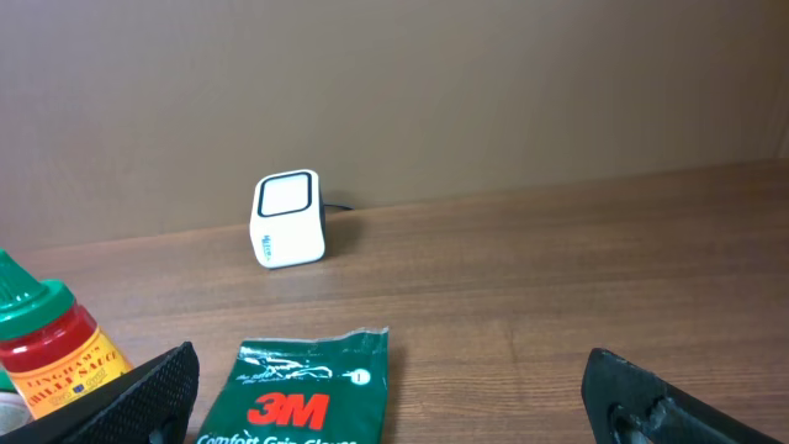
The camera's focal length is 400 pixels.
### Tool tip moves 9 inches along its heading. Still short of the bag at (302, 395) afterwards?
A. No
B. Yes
A. No

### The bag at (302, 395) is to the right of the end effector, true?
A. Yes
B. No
B. No

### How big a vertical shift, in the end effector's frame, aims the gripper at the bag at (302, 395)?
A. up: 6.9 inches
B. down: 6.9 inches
B. down: 6.9 inches

